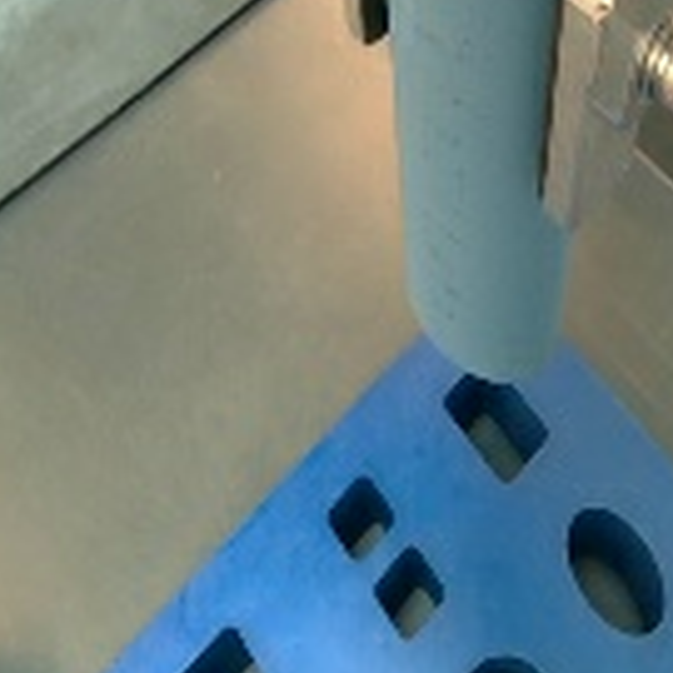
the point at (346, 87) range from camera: 0.505 m
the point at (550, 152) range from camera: 0.125 m
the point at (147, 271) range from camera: 0.473 m
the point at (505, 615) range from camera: 0.319 m
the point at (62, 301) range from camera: 0.474 m
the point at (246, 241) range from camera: 0.470 m
